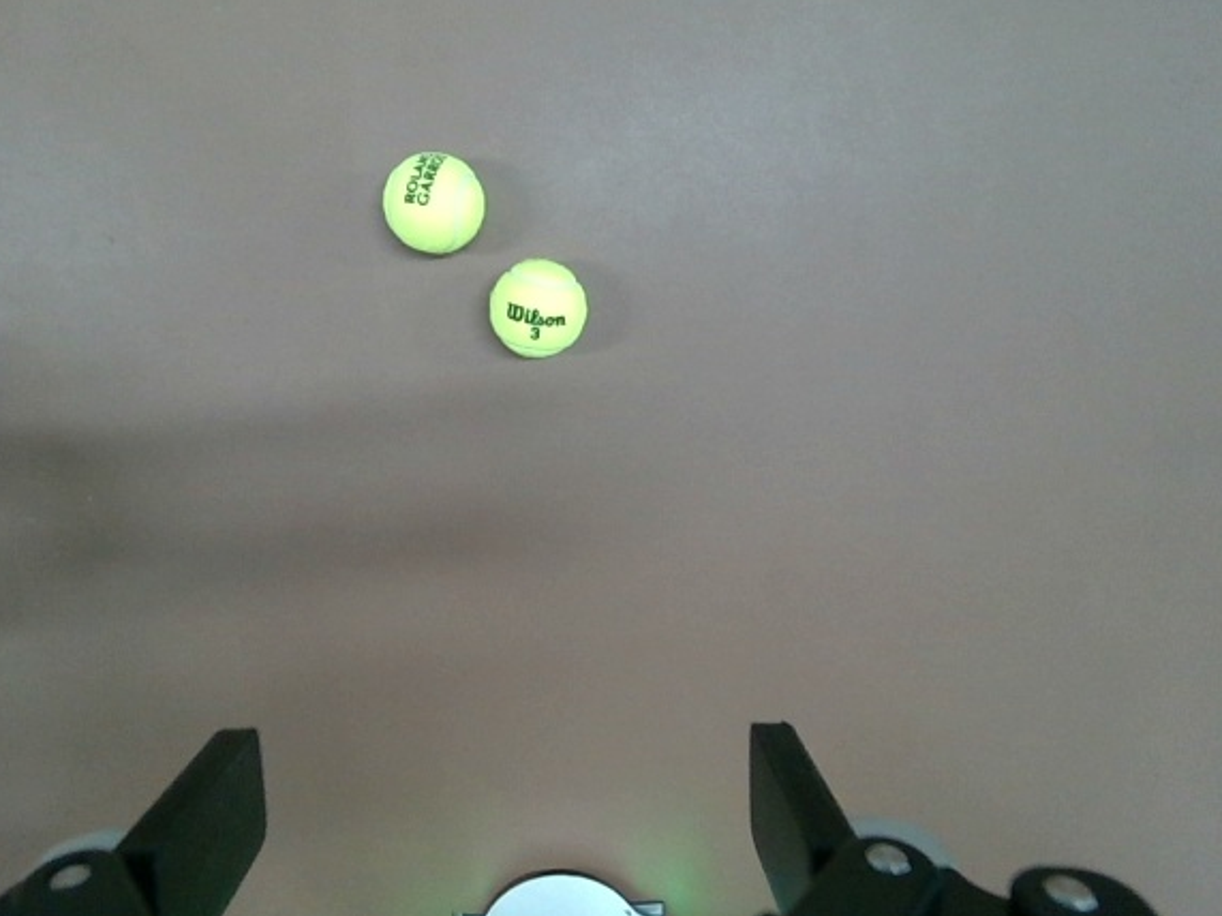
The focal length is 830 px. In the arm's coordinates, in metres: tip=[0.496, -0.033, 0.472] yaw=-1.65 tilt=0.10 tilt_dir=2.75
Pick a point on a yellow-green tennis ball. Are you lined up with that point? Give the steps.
Yellow-green tennis ball: at (435, 197)
Where the gripper would land: (559, 387)
Offset right in the picture ≈ -0.077 m
Offset up in the picture ≈ 0.134 m
Picture right, in the arm's axes = (cos(yaw), sin(yaw)) = (cos(-1.65), sin(-1.65)) = (-0.079, -0.997)
Picture up, in the arm's axes = (-sin(yaw), cos(yaw)) = (0.997, -0.079)
Move = offset right · picture right + offset up · picture up = -0.077 · (-0.079, -0.997) + 0.134 · (0.997, -0.079) = (0.140, 0.066) m
Target = tip + move = (0.496, -0.033) + (0.140, 0.066) = (0.636, 0.033) m
Length of the move = √(0.140² + 0.066²) = 0.155 m
Lined up (within 0.02 m)? 0.155 ≥ 0.02, so no
